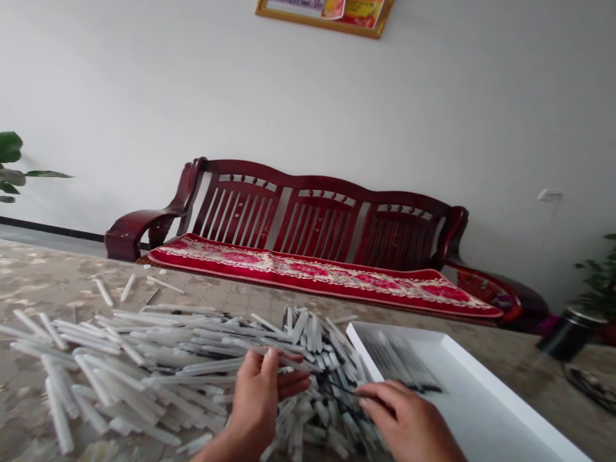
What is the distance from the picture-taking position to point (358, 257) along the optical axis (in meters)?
1.609

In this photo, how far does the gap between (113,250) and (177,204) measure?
1.923 ft

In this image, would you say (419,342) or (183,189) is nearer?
(419,342)

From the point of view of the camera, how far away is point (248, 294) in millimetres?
659

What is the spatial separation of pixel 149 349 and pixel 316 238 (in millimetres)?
1226

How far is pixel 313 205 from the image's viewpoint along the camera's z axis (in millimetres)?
1520

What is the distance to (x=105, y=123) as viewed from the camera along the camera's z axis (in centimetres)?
122.5

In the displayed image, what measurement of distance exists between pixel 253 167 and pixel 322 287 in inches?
37.90

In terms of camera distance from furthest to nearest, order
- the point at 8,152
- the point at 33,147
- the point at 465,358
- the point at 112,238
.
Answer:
the point at 33,147, the point at 8,152, the point at 112,238, the point at 465,358

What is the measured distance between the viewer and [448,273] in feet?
5.477

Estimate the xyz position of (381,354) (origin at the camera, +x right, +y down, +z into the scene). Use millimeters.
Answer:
(148, 340, 570)

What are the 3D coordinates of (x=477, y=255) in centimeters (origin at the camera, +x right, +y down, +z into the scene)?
(102.2, 19.3, 171.0)

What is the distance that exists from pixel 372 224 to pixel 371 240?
0.134 meters

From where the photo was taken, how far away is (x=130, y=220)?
891 mm

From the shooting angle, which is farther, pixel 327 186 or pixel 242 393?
pixel 327 186

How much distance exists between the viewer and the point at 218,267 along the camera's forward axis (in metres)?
0.997

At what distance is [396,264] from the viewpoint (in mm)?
1685

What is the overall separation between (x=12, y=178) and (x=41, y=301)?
1.263 meters

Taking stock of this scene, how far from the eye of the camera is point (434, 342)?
65.4 cm

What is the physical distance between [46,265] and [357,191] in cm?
148.3

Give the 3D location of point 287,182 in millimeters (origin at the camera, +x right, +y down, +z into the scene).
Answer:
(-129, -391, 1454)

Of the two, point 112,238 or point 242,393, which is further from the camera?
point 112,238

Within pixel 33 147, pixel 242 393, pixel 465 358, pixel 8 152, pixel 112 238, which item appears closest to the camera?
pixel 242 393
